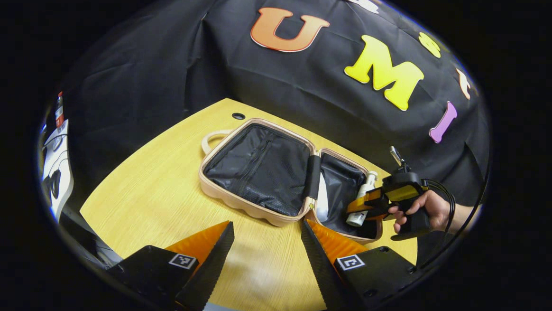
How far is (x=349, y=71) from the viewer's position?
1.578 ft

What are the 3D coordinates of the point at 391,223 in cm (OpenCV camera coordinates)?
(46.0, 29.5, 40.6)

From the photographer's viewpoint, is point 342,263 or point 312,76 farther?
point 312,76

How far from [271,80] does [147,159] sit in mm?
568

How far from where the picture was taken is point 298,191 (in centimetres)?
32.4

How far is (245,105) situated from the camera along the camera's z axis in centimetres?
67.3

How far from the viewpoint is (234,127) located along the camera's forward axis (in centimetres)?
50.1

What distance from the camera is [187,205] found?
0.800ft

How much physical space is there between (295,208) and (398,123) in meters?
0.687

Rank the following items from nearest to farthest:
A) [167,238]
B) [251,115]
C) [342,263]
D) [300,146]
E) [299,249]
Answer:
[342,263], [167,238], [299,249], [300,146], [251,115]

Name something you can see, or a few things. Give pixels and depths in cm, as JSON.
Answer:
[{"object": "light wood table", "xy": [159, 197], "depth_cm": 22.8}]

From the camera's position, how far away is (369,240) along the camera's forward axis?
0.869 feet

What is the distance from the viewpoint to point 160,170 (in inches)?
10.62

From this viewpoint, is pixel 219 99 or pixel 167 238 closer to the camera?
pixel 167 238

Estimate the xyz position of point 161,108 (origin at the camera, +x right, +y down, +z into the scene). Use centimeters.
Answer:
(-55.7, -26.9, 55.6)

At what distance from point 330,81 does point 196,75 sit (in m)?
0.621

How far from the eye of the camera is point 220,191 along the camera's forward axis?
252mm

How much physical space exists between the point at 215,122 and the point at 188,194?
31.7 cm
